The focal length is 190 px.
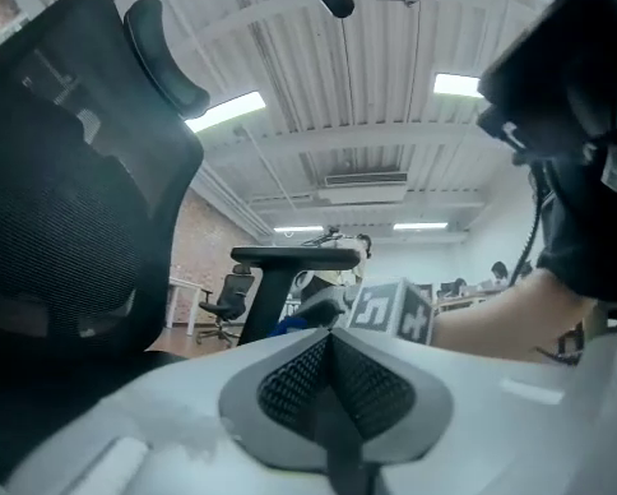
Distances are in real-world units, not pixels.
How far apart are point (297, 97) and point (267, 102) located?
1.291ft

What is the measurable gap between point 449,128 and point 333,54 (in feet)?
5.919

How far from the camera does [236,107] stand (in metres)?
1.531

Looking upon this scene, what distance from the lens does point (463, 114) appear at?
1.766 metres

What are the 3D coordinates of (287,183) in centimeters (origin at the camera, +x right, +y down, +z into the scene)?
(-41.0, -122.2, 351.5)

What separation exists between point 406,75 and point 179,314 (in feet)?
14.428

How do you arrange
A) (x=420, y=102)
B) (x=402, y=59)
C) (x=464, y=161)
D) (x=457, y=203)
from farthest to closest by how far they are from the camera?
(x=457, y=203) > (x=464, y=161) > (x=420, y=102) > (x=402, y=59)

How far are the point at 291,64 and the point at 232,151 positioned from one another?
59.43 inches

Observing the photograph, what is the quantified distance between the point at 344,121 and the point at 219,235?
3.214m

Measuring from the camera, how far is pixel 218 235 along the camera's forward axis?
12.583ft

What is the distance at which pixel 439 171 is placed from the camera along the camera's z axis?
281.2 cm

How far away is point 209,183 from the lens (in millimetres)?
3007

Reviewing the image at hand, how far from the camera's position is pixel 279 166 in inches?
120.96

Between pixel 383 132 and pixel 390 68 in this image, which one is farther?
pixel 383 132

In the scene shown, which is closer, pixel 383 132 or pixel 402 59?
pixel 402 59

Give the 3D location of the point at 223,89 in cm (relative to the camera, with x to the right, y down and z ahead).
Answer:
(-105.0, -184.8, 176.6)

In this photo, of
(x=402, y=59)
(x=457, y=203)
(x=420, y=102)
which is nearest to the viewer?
(x=402, y=59)

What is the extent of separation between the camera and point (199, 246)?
3.293 metres

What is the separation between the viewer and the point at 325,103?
1995 mm

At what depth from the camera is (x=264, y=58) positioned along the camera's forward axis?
144.4 cm

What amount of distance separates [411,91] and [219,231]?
410.3cm

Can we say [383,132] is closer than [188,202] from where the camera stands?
Yes

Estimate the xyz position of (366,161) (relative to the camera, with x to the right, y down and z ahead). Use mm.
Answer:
(957, -1423, 2894)
